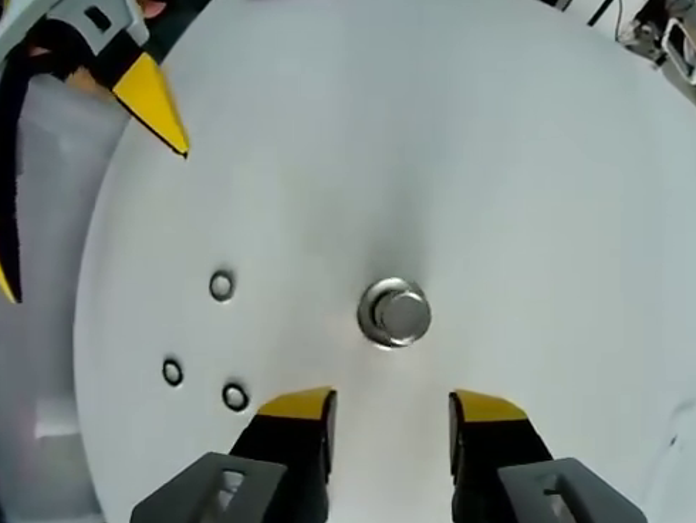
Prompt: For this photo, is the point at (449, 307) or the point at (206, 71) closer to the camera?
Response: the point at (449, 307)

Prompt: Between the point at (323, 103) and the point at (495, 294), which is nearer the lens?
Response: the point at (495, 294)

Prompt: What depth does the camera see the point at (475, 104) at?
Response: 18.0 cm

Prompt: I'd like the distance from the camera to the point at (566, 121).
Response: 17.5 cm

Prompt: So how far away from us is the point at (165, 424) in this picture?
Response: 16.2 cm

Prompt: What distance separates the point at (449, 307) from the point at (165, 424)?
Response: 20.8 cm

